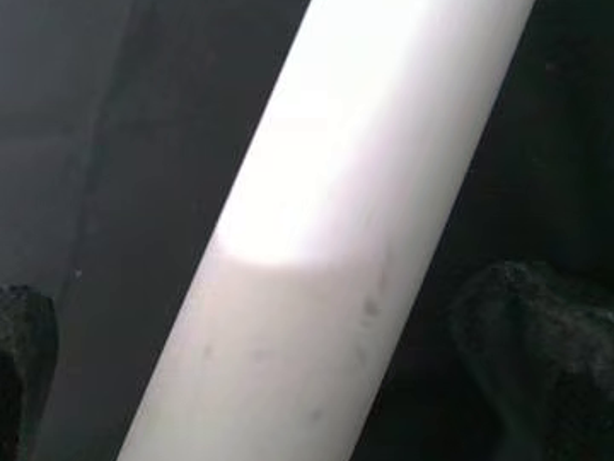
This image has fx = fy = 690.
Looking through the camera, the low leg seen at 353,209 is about 8.9 centimeters away.
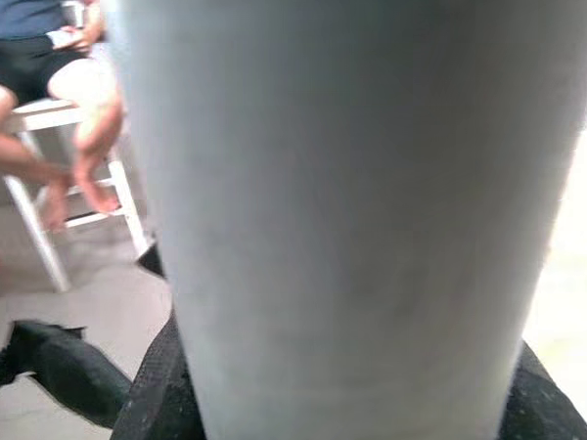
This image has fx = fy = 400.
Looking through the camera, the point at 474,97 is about 3.9 centimeters away.
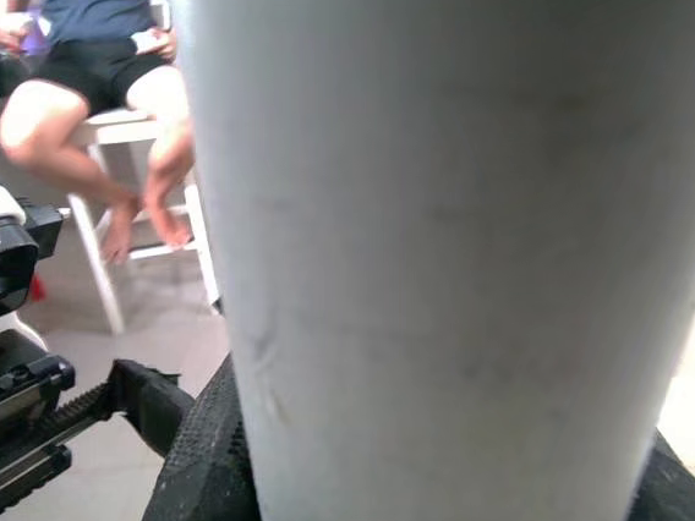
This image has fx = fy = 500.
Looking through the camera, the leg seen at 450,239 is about 4.3 centimeters away.
